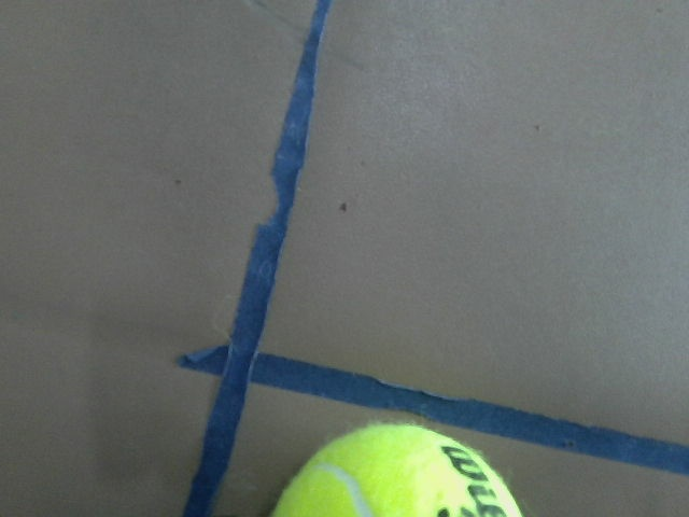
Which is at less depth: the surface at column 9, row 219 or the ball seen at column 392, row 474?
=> the ball seen at column 392, row 474
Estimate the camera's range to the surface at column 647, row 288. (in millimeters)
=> 174 millimeters
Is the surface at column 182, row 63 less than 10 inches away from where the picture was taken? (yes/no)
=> yes
